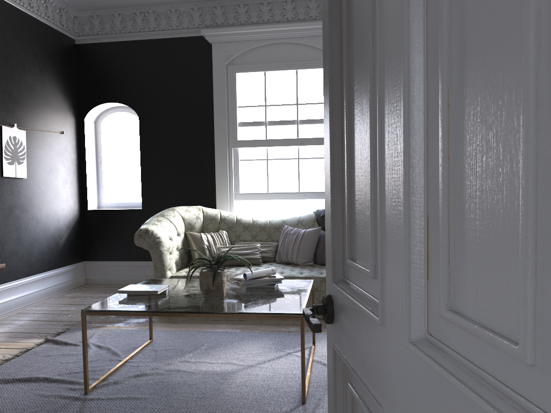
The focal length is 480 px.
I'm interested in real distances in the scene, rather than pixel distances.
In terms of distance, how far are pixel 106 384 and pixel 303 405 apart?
4.50ft

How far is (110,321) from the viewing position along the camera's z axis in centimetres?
491

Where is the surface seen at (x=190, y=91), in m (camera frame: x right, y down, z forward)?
(-1.18, -1.73, 6.65)

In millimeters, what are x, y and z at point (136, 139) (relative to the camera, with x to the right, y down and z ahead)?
(-2084, -1147, 7150)

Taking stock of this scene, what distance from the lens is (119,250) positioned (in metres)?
6.93

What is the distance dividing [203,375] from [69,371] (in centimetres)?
101

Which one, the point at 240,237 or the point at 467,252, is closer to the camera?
the point at 467,252

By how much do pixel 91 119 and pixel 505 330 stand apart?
734 cm

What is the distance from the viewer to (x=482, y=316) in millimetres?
585

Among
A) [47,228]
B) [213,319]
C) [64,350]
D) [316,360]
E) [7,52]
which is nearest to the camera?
[316,360]

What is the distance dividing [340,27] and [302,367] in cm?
221

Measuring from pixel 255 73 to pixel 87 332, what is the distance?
3878mm

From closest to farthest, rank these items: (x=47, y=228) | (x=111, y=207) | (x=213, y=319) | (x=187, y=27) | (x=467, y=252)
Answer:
1. (x=467, y=252)
2. (x=213, y=319)
3. (x=47, y=228)
4. (x=187, y=27)
5. (x=111, y=207)

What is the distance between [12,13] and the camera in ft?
18.2

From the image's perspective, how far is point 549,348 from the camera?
47 centimetres

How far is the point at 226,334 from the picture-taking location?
435cm

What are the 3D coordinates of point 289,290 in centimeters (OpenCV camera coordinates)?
(10, 56, 355)

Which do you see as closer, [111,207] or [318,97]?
[318,97]

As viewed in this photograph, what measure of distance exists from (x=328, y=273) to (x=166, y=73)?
237 inches

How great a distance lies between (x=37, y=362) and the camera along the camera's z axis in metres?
3.73

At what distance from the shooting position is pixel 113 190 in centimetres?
725

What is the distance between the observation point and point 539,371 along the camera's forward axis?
481 millimetres

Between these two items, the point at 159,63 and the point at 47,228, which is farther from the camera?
the point at 159,63
